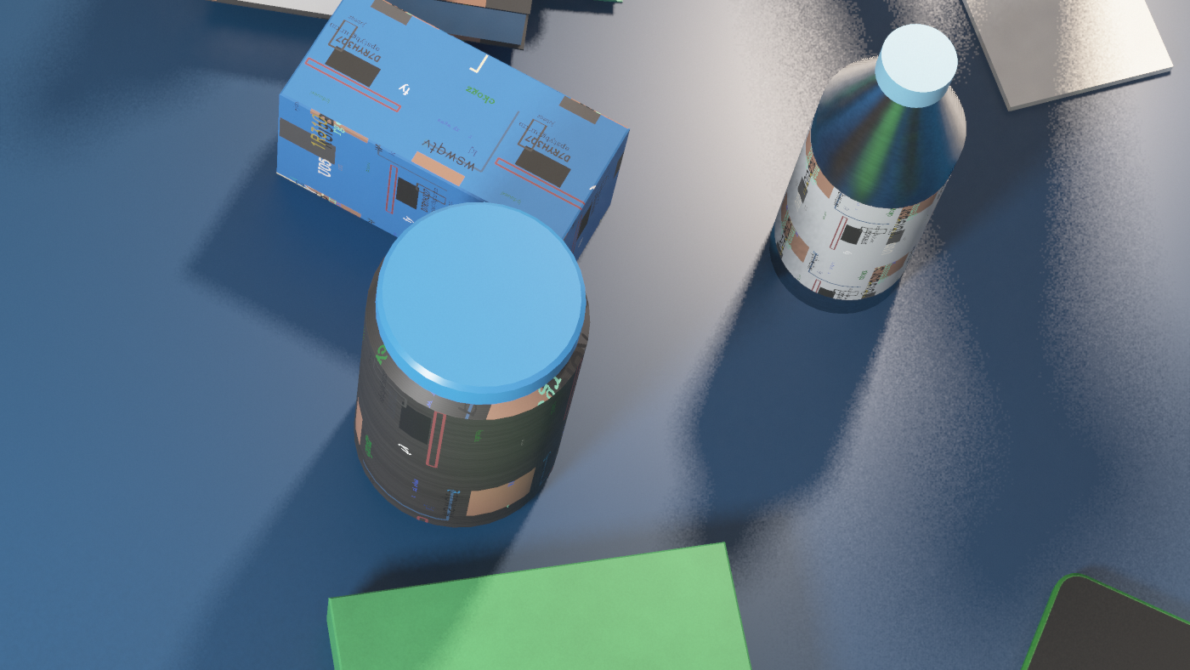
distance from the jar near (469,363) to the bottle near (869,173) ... 19 centimetres
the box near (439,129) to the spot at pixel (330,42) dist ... 6 centimetres
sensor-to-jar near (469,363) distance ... 118 centimetres
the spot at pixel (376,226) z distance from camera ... 136 centimetres
